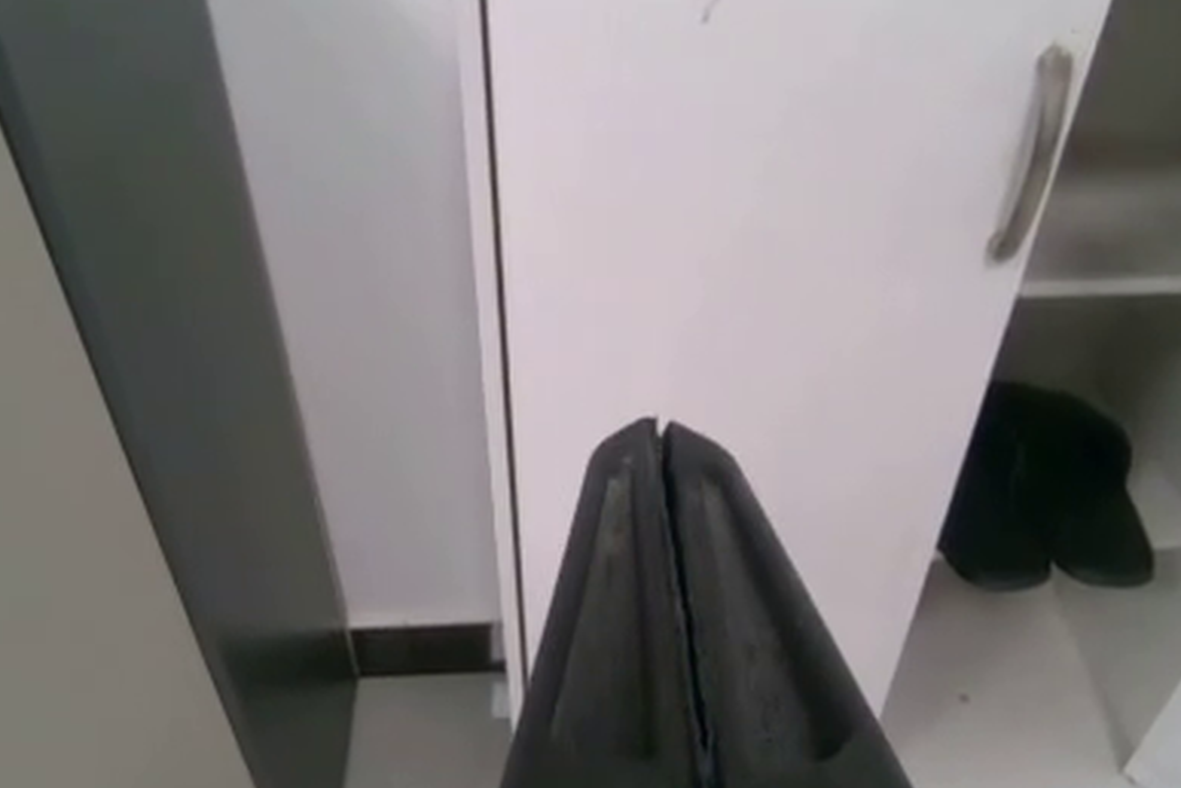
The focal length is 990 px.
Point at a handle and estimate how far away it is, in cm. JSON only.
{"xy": [1054, 62], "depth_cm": 45.3}
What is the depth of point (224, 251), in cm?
70.9
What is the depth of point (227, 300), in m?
0.708
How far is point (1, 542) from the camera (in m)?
0.596
